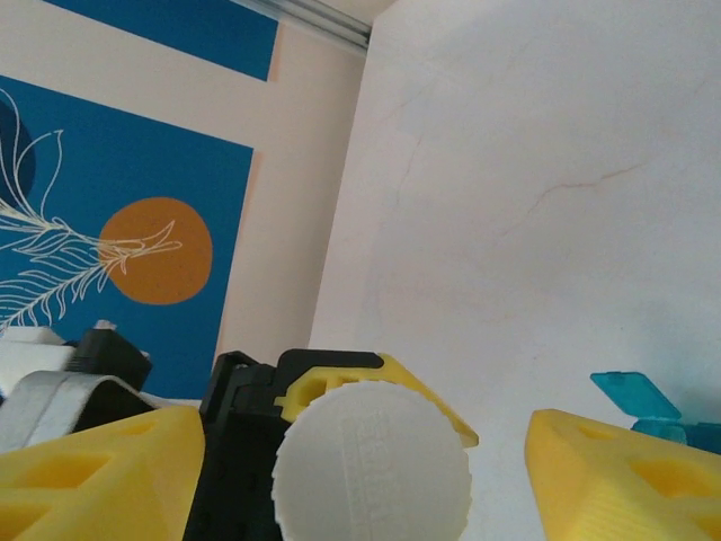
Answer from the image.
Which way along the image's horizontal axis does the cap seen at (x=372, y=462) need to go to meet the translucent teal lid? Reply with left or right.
right

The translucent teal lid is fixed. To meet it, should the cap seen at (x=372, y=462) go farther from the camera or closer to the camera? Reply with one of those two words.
farther

